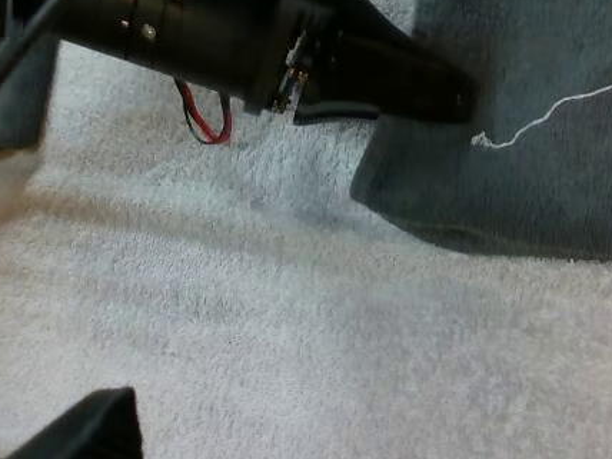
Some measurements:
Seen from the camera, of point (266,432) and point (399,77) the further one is point (266,432).
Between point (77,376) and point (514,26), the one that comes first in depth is point (514,26).
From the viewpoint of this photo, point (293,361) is 42.5 centimeters away.
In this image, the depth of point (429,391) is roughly 38.4 centimeters.
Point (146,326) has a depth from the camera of 47.8 centimeters.
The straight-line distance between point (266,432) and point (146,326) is 9.8 centimeters.
